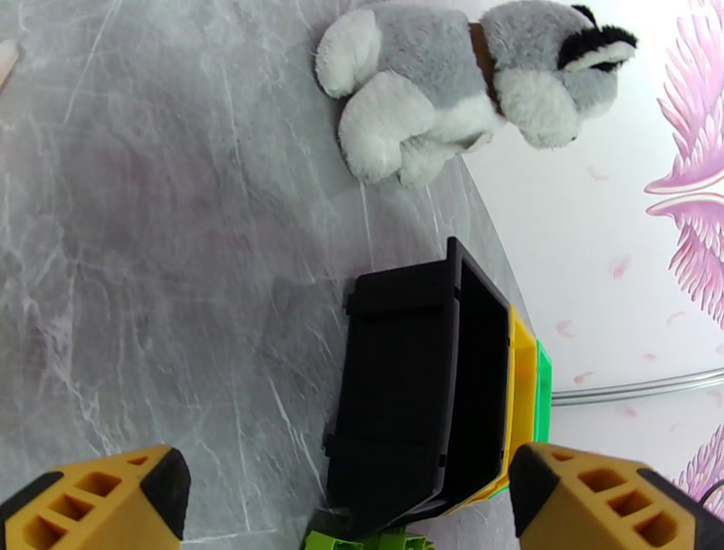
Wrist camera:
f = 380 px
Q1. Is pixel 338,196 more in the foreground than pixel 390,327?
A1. no

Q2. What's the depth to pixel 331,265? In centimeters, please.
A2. ~24.6cm

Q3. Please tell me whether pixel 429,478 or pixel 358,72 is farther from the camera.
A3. pixel 358,72

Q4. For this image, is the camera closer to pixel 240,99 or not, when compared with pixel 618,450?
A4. yes

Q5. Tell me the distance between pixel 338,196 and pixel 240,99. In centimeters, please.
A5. ~9.8cm

